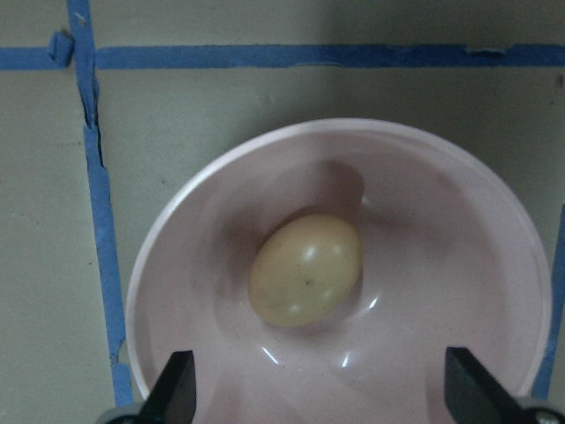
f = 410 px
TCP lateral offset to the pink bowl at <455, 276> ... right by 2.5 inches
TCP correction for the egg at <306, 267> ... left by 0.1 inches / up by 1.3 inches
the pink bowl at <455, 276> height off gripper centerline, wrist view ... up by 1.1 inches
